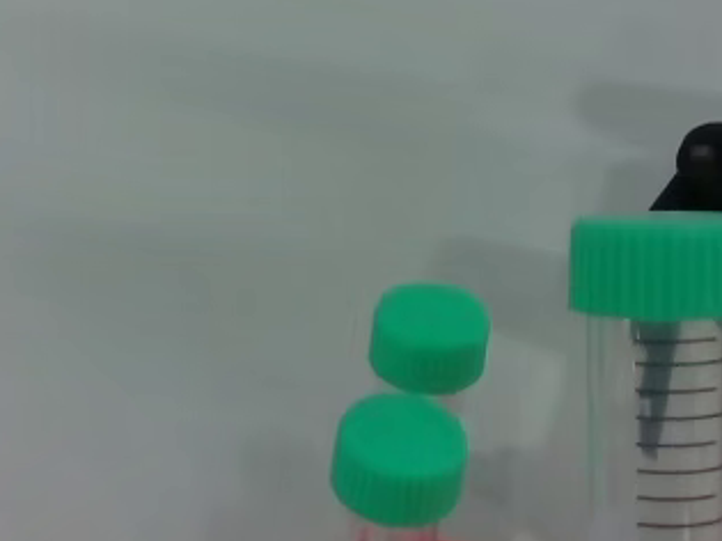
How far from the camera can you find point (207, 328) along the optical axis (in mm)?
432

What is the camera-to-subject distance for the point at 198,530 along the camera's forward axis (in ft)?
1.185

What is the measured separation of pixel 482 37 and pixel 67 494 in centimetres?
34.7

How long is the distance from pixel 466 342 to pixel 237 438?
0.530ft

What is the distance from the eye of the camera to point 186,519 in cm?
36.4

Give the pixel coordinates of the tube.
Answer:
(665, 480)

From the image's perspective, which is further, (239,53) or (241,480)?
(239,53)

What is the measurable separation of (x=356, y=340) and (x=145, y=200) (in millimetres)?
101

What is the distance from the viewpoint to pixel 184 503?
0.369 meters

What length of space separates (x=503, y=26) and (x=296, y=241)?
0.220m

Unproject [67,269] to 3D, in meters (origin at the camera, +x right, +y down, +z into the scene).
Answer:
(-0.095, 0.000, 0.446)

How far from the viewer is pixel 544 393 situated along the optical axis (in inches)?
16.91

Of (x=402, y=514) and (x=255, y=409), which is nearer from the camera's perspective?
(x=402, y=514)

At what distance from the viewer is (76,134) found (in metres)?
0.518

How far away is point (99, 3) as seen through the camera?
0.613 m

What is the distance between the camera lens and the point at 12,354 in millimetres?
408

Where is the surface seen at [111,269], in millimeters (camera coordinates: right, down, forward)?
(-81, 0, 450)

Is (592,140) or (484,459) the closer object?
(484,459)
